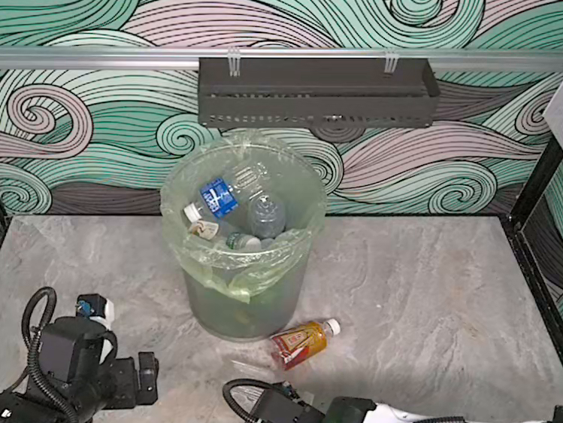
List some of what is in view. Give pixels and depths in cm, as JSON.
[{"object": "green plastic bin liner", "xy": [297, 174], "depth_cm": 94.4}]
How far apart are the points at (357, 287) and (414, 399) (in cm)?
25.6
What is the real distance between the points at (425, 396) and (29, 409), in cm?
68.8
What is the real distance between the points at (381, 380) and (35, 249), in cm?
76.1
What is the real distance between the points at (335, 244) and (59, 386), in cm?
75.9
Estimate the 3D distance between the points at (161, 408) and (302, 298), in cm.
34.8
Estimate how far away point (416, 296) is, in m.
1.10
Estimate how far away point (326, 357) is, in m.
1.00
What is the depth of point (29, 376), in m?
0.57
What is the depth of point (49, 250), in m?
1.18
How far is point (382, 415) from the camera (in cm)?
57.5
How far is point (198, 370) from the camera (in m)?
0.99
